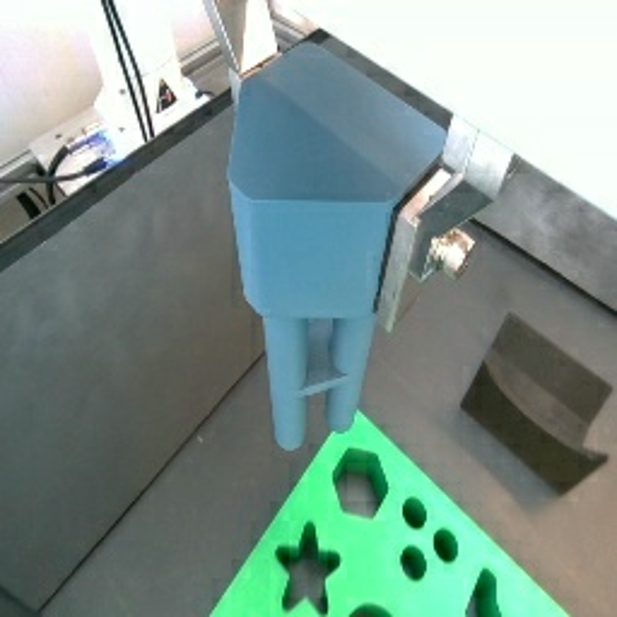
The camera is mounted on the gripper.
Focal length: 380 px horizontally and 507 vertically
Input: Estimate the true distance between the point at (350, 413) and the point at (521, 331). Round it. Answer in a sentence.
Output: The segment joining the point at (350, 413) and the point at (521, 331) has a length of 33 centimetres.
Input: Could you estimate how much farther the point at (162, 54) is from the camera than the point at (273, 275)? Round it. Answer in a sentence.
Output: Relative to the point at (273, 275), the point at (162, 54) is further back by 39 centimetres.
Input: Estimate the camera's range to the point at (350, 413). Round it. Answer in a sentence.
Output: Looking through the camera, the point at (350, 413) is about 22 centimetres away.
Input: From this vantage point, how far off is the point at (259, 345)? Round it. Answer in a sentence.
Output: In camera coordinates, the point at (259, 345) has a depth of 47 centimetres.
